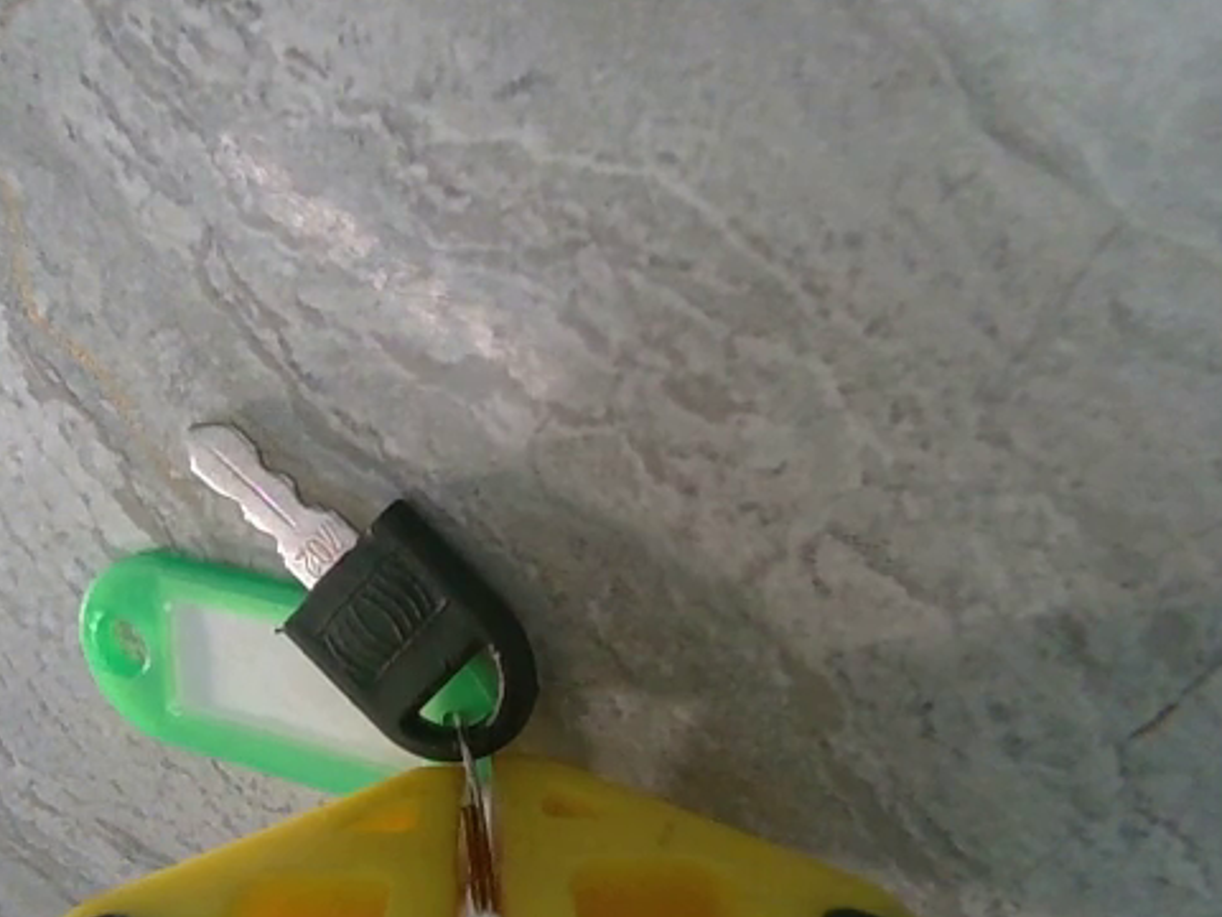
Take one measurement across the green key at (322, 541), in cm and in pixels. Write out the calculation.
True size ≈ 4.1 cm
Edge pixels: (211, 424), (511, 740)
Apparent size = √((511 - 211)² + (740 - 424)²) = 436 px
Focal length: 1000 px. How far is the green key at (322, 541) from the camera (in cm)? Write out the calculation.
Depth = focal length × true size / apparent size = 1000 × 4.1 / 436 = 9.4 cm
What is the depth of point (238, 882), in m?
0.07
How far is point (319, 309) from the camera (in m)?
0.09
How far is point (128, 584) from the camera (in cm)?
10.6
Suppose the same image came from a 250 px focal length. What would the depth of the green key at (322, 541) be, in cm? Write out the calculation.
Depth = focal length × true size / apparent size = 250 × 4.1 / 436 = 2.4 cm
